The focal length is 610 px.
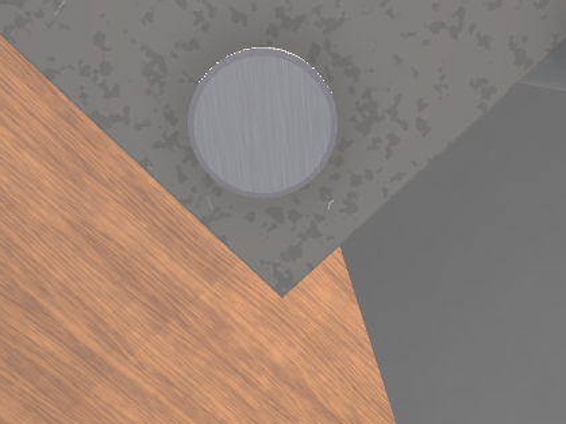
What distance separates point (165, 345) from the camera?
1290mm

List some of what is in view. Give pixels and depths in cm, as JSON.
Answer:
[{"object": "can", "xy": [262, 123], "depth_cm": 34.3}]

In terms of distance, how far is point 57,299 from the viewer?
1.258 m

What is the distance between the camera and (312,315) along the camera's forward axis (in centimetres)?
127.7

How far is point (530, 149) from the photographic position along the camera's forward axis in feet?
1.976

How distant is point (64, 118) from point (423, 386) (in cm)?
93.0

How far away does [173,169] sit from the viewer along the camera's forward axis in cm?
38.5

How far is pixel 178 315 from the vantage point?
4.174ft

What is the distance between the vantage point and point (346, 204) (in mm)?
393

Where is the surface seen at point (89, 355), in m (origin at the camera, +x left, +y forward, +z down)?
(0.411, 1.295, 0.306)

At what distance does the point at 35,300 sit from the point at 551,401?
1.130 meters

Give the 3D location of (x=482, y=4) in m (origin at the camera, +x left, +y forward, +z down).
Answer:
(-0.117, 0.361, -0.121)

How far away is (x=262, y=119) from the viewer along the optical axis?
34.2 centimetres

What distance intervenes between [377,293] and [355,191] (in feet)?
0.834
